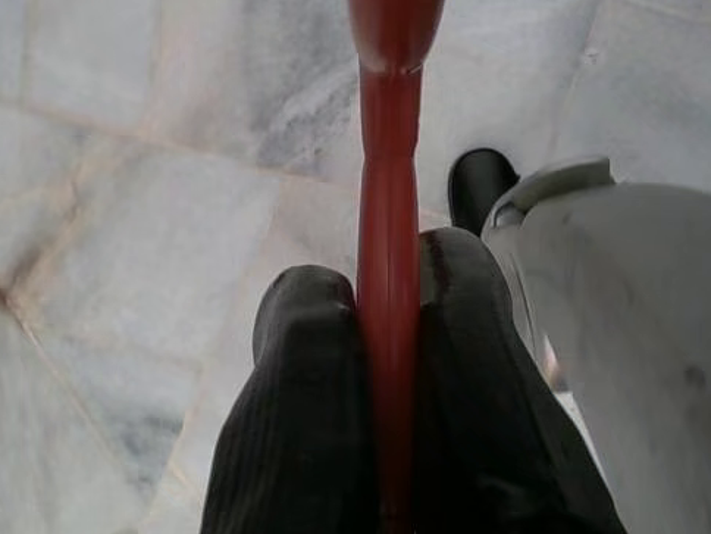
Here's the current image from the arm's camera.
distance camera to the marble floor located at (33,194): 26.9 in
the marble floor located at (33,194) to the spot at pixel (191,450) straight line: 14.0 in
distant one of the spot at pixel (191,450), the spot at pixel (489,21): the spot at pixel (191,450)
farther-by the spot at pixel (329,77) vs the spot at pixel (356,396): 21.9 in
distance camera to the spot at pixel (482,271): 3.2 in
3D dist the spot at pixel (489,21) to the spot at pixel (482,271): 23.0 in
